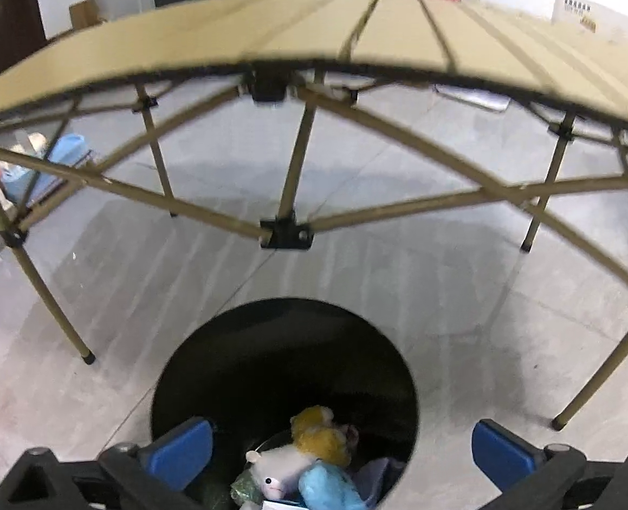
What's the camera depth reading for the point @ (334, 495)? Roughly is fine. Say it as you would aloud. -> Thirteen inches
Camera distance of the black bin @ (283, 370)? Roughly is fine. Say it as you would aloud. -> Seventeen inches
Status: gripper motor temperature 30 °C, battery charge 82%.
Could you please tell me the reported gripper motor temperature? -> It is 30 °C.
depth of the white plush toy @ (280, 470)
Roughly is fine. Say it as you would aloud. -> Fifteen inches
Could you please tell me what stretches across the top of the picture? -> It is a tan tabletop with a folding metal frame beneath it.
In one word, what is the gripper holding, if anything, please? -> Nothing
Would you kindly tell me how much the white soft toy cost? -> I can't tell from the photo.
